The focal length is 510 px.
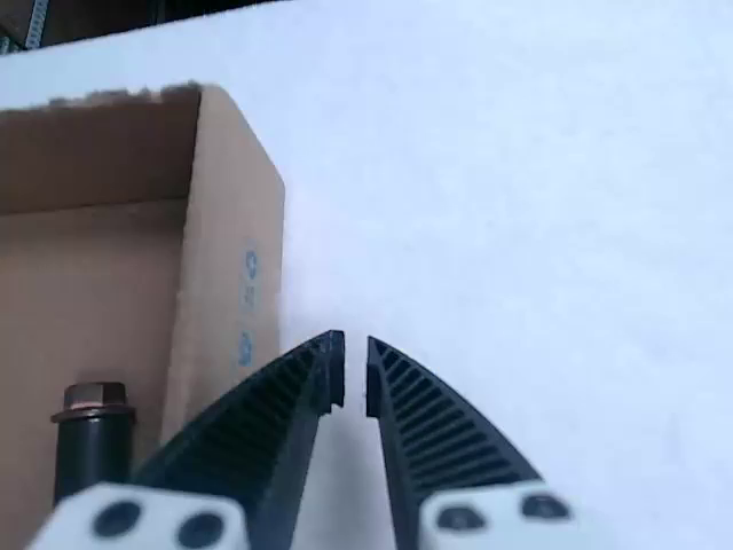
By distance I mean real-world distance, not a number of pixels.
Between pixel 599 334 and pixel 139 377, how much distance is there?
0.143 m

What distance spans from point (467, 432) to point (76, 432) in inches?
4.70

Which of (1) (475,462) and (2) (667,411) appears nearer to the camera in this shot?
(1) (475,462)

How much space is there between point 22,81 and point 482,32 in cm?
18.8

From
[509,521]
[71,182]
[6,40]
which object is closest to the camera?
[509,521]

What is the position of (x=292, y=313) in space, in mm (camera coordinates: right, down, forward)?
(-26, 12, 162)

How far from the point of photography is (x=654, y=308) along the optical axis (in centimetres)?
14.5

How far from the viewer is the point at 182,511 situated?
74 mm

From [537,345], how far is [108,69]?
0.195 m

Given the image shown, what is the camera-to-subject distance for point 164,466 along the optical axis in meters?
0.087

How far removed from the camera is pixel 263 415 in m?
0.103

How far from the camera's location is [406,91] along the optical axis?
0.597 feet

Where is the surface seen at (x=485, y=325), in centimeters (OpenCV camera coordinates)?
(3.2, 1.5, 15.0)

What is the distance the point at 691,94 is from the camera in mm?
165

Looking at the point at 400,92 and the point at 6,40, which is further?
the point at 6,40

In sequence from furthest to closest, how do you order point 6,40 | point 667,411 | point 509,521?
point 6,40 → point 667,411 → point 509,521

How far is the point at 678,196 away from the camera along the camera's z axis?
154mm

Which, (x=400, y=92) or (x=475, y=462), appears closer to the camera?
(x=475, y=462)

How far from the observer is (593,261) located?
152 millimetres

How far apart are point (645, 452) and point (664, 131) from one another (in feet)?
0.318

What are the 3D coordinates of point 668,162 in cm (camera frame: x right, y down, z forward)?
(8.9, -3.5, 15.8)

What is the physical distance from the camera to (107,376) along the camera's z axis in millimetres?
171

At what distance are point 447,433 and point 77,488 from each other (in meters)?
0.114
